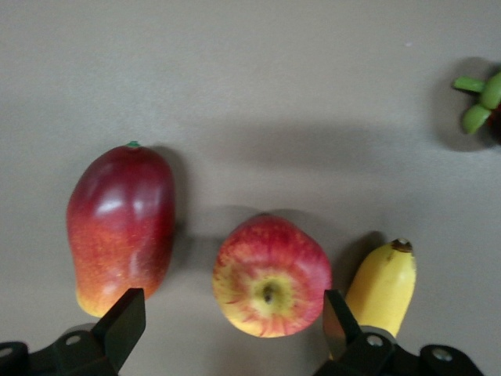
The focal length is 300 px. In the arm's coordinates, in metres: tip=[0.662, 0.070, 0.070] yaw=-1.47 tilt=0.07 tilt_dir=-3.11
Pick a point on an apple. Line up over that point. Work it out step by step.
Apple: at (272, 276)
Where the gripper would land: (235, 297)
Offset right in the picture ≈ 0.021 m
Offset up in the picture ≈ 0.012 m
Picture right, in the arm's axes = (cos(yaw), sin(yaw)) = (cos(-1.47), sin(-1.47)) = (0.101, -0.995)
Picture up, in the arm's axes = (-sin(yaw), cos(yaw)) = (0.995, 0.101)
Move = offset right * picture right + offset up * picture up = 0.021 * (0.101, -0.995) + 0.012 * (0.995, 0.101) = (0.014, -0.020) m
Goal = tip + move = (0.662, 0.070) + (0.014, -0.020) = (0.676, 0.050) m
Length of the move = sqrt(0.014^2 + (-0.020)^2) = 0.024 m
Lined up before the move (within 0.02 m)? 0.024 >= 0.02, so no
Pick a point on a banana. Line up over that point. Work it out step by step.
Banana: at (378, 297)
Where the gripper would land: (235, 297)
Offset right in the picture ≈ 0.096 m
Offset up in the picture ≈ -0.019 m
Picture right, in the arm's axes = (cos(yaw), sin(yaw)) = (cos(-1.47), sin(-1.47)) = (0.101, -0.995)
Picture up, in the arm's axes = (-sin(yaw), cos(yaw)) = (0.995, 0.101)
Move = offset right * picture right + offset up * picture up = 0.096 * (0.101, -0.995) + (-0.019) * (0.995, 0.101) = (-0.009, -0.097) m
Goal = tip + move = (0.662, 0.070) + (-0.009, -0.097) = (0.653, -0.027) m
Length of the move = sqrt((-0.009)^2 + (-0.097)^2) = 0.097 m
Lined up before the move (within 0.02 m)? 0.097 >= 0.02, so no
